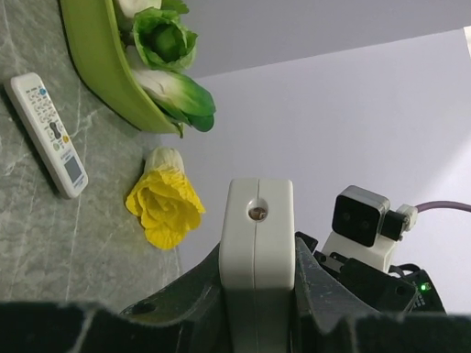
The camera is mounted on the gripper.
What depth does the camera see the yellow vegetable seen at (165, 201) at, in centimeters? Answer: 64 cm from the camera.
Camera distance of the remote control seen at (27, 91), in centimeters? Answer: About 35 cm.
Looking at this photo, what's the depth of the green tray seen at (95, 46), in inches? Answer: It's about 19 in away.
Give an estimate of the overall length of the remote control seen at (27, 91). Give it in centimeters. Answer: Around 13 cm long.
